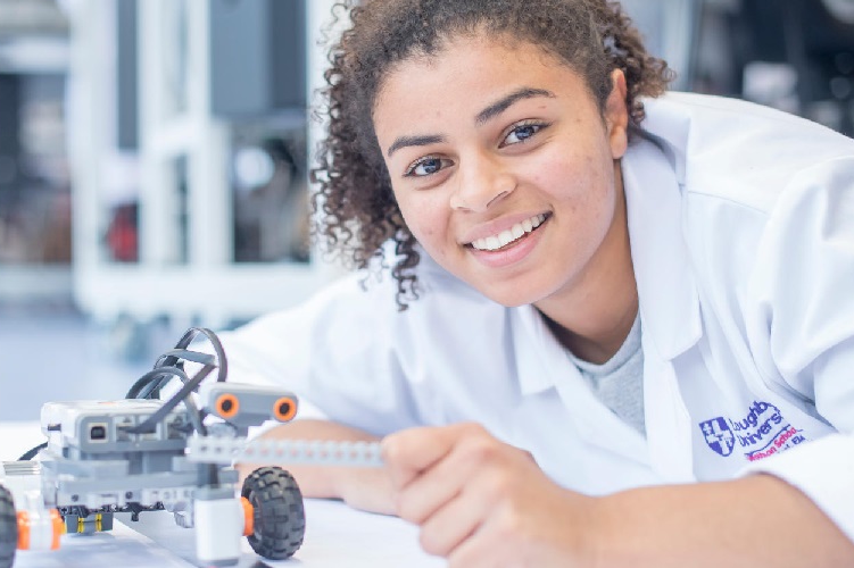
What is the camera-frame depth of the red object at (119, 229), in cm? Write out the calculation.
Opposite edges: (122, 204), (122, 262)
Physical size across the line of sight: about 20.9 cm
Apparent size = 262 - 204 = 58 px
Focal length: about 1030 px
Depth = focal length * physical size / apparent size = 1030 * 20.9 / 58 = 371.2 cm
